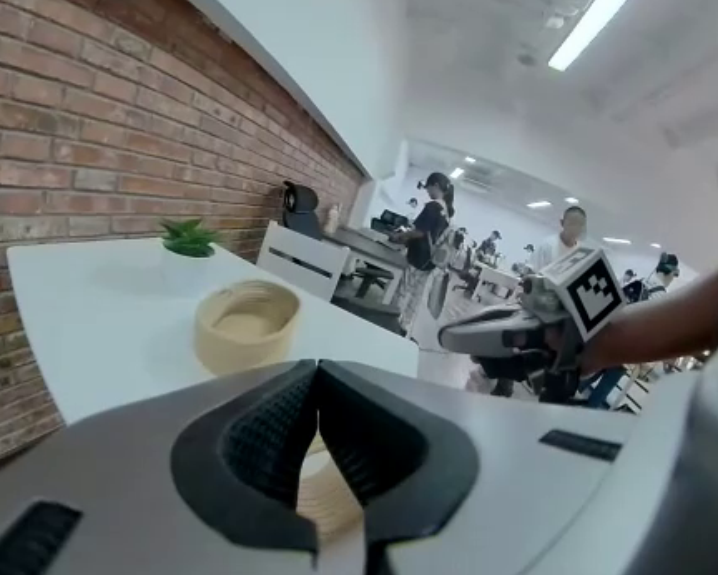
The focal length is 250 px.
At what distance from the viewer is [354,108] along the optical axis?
1.448 meters

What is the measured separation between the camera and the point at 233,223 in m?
1.002

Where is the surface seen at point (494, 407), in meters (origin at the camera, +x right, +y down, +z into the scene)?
(0.041, 0.037, 0.072)

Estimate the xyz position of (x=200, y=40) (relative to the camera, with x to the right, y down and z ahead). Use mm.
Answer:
(-444, -710, 414)

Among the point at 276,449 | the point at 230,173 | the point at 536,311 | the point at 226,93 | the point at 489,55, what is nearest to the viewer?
the point at 276,449

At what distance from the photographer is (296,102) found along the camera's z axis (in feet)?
3.373

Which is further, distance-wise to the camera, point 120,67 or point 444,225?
point 444,225

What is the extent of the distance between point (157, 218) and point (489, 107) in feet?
11.758

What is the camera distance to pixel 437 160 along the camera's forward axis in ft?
13.457

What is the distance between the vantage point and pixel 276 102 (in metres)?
0.891

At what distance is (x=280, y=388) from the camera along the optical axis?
3.53 inches

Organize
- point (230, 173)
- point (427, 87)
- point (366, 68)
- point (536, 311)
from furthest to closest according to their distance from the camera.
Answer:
1. point (427, 87)
2. point (366, 68)
3. point (230, 173)
4. point (536, 311)

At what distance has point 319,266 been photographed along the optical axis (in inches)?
40.27

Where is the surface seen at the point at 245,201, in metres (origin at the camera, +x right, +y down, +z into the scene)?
(-0.514, -0.381, 1.013)

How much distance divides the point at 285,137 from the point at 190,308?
1.044 metres

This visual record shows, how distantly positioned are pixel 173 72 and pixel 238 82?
0.289 meters

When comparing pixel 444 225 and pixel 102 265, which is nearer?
pixel 102 265

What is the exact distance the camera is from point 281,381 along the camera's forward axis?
96 mm

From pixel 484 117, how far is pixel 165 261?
3.570 meters

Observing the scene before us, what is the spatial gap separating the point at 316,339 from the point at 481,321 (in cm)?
33.1

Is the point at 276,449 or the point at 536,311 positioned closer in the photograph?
the point at 276,449

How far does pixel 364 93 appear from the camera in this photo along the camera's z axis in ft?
4.929

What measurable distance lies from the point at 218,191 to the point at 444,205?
1670mm
